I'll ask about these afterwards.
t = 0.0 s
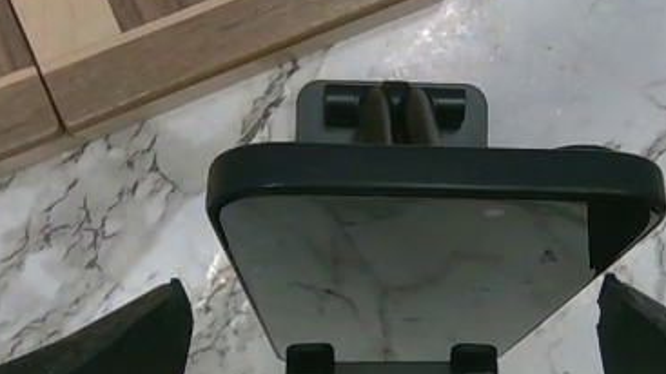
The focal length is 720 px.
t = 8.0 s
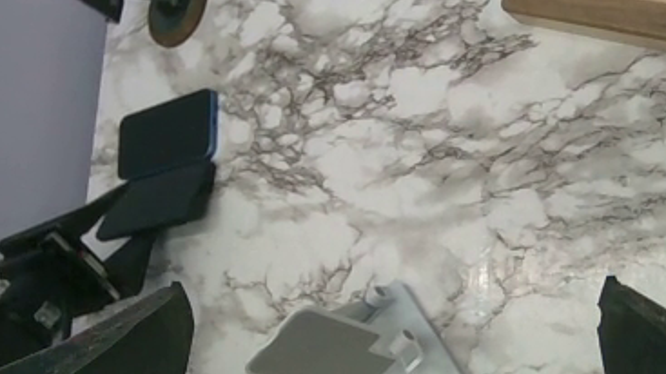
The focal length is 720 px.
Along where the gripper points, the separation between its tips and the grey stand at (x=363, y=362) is 14.1 centimetres.
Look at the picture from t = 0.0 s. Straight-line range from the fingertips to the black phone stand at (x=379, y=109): 9.3 centimetres.
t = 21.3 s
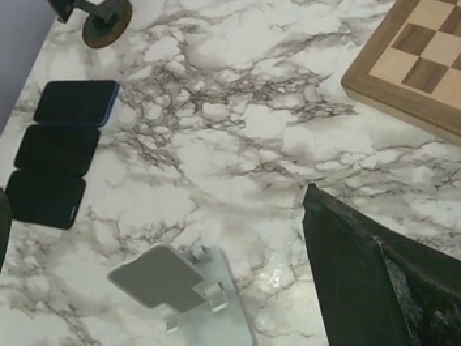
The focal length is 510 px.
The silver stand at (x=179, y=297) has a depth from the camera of 45.8 centimetres.
